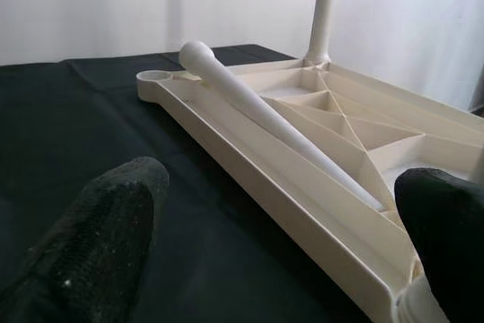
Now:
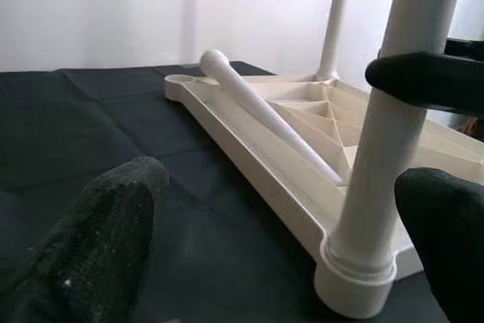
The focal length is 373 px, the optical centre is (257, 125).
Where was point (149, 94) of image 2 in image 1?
[128, 95]
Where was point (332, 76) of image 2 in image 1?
[324, 59]
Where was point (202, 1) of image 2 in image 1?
out of view
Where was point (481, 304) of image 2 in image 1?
on the gripper
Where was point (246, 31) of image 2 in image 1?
[230, 18]
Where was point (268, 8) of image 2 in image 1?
out of view
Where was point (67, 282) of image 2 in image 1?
on the gripper
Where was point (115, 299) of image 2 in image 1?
on the gripper
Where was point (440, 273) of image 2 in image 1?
on the gripper
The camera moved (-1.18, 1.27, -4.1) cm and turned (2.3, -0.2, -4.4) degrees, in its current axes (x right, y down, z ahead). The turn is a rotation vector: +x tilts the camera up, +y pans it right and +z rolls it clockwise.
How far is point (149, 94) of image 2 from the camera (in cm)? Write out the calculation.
Match in image 1: (128, 95)
Lens distortion: small
With the camera's turn undone = (128, 95) rotated by (-2.3, 0.2, 4.4) degrees = (132, 100)
Disparity in x = 132 - 149 = -17 px
Pixels from centre = 132 - 257 = -125 px
Depth = (focal length * move right - pixels from centre * move ahead) / disparity = (373 * (-1.18) - (-125) * (-4.1)) / (-17) = (-440.14 - 512.5) / (-17) = -952.64 / (-17) = 56.0 cm
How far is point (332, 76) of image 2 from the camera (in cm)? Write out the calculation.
Match in image 1: (324, 59)
Lens distortion: small
With the camera's turn undone = (324, 59) rotated by (-2.3, 0.2, 4.4) degrees = (329, 80)
Disparity in y = 80 - 76 = 4 px, too small to triangulate
Depth: about 65.9 cm
